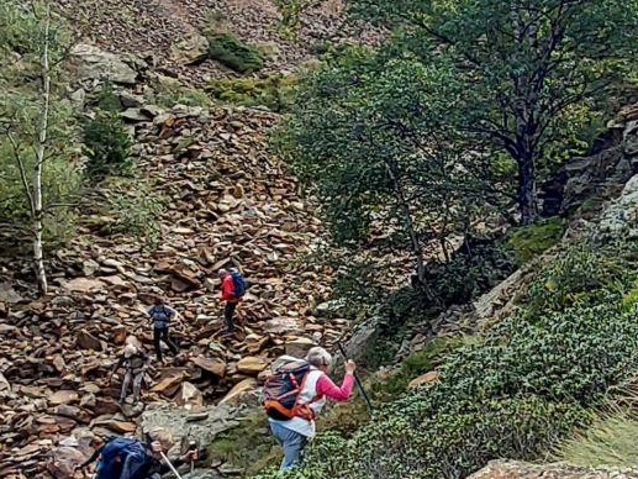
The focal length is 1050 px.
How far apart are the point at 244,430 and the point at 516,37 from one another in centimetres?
496

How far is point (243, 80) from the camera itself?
2494 centimetres

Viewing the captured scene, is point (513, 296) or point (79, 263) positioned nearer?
point (513, 296)

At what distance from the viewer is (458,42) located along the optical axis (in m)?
11.3

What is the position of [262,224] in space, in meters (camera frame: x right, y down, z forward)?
(-0.85, -0.26, 17.90)

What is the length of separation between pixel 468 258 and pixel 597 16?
296 cm

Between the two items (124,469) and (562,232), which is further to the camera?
(562,232)

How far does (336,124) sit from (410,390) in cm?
500

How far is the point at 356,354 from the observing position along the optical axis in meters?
11.8

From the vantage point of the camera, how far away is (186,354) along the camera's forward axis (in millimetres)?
13607

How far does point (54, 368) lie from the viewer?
13.4 metres

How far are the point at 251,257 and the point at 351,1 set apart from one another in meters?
5.72

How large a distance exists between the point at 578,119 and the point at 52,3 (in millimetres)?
9360

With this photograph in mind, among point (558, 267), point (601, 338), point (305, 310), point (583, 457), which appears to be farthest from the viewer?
point (305, 310)

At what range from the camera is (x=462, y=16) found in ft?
36.0

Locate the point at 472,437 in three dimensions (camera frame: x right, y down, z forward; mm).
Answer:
(708, 900, 4720)

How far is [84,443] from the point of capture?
11.4 m

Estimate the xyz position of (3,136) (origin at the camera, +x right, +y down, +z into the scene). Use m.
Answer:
(-3.97, -1.34, 14.47)

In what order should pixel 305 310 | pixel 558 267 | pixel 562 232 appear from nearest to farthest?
pixel 558 267 < pixel 562 232 < pixel 305 310

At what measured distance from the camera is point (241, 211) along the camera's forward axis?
18.4m

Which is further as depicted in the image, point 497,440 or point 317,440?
point 317,440

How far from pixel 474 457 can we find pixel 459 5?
7.30 metres

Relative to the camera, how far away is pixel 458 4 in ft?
36.2
